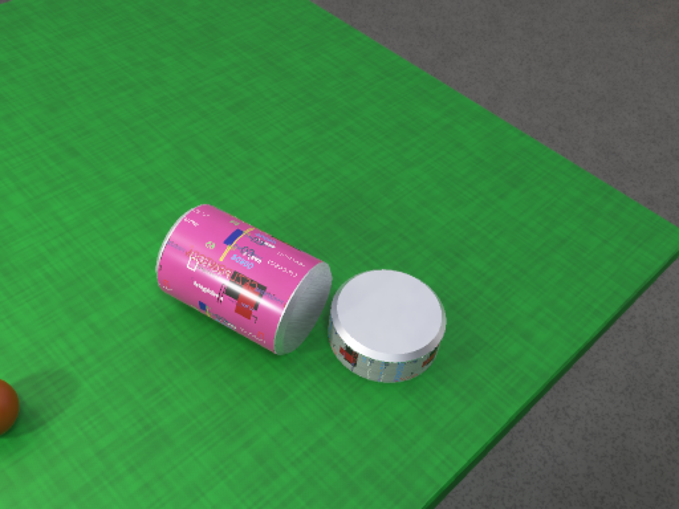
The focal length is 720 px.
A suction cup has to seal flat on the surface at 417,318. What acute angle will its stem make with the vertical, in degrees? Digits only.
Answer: 0
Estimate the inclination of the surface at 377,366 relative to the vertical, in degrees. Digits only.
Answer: 1
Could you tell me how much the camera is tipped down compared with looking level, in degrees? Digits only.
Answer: 48
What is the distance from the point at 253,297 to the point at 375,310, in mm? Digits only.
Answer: 92
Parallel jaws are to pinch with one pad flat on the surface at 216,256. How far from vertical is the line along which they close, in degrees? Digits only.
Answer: 28
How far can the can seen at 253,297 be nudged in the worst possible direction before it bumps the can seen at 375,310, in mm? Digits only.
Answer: 5
